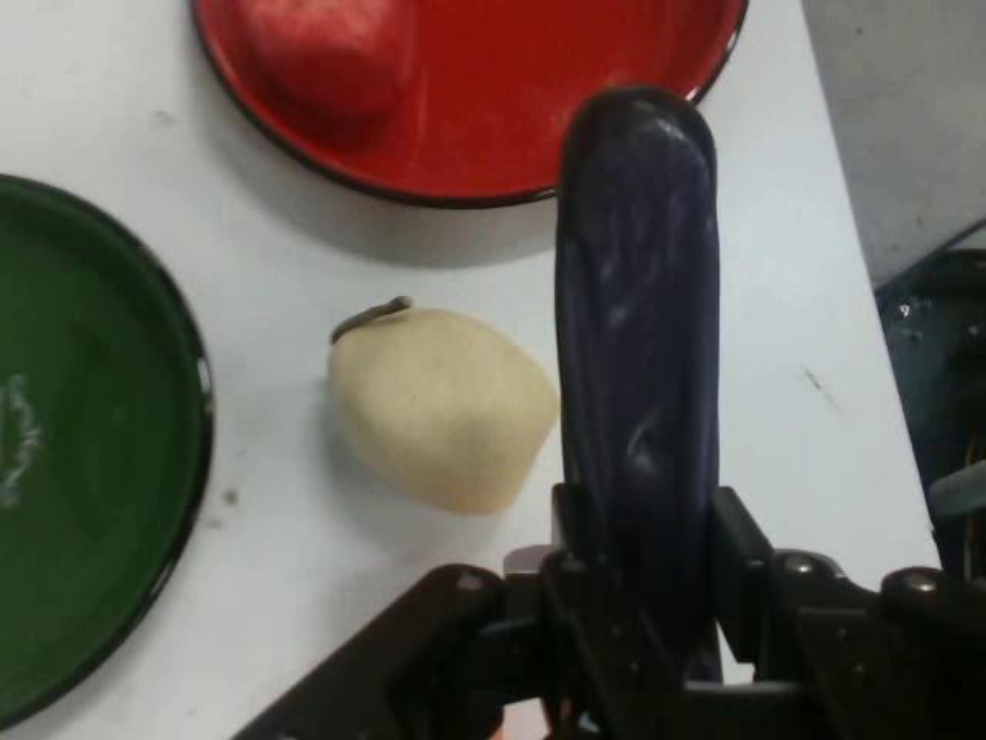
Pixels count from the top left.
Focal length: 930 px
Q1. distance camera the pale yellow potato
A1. Approx. 32.1 centimeters.

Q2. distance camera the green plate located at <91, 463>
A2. Approx. 37.5 centimeters.

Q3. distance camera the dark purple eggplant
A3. Approx. 17.1 centimeters.

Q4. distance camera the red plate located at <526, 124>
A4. Approx. 41.2 centimeters.

